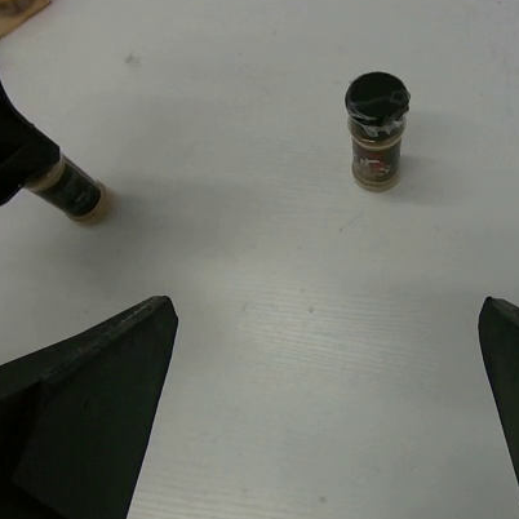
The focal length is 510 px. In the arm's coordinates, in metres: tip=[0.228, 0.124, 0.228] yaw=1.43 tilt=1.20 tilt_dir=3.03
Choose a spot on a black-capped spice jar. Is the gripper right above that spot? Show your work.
Black-capped spice jar: pixel (377, 97)
Where the gripper would land: (359, 372)
Gap right in the picture ≈ 0.021 m
Gap up in the picture ≈ 0.160 m
Picture right, in the arm's axes = (cos(yaw), sin(yaw)) = (cos(1.43), sin(1.43)) = (0.140, 0.990)
Picture up, in the arm's axes = (-sin(yaw), cos(yaw)) = (-0.990, 0.140)
Move = gap right × picture right + gap up × picture up = 0.021 × (0.140, 0.990) + 0.160 × (-0.990, 0.140) = (-0.155, 0.043) m
Target = tip + move = (0.228, 0.124) + (-0.155, 0.043) = (0.073, 0.167) m
Distance to move = √((-0.155)² + 0.043²) = 0.161 m
Lined up (within 0.02 m)? 0.161 ≥ 0.02, so no
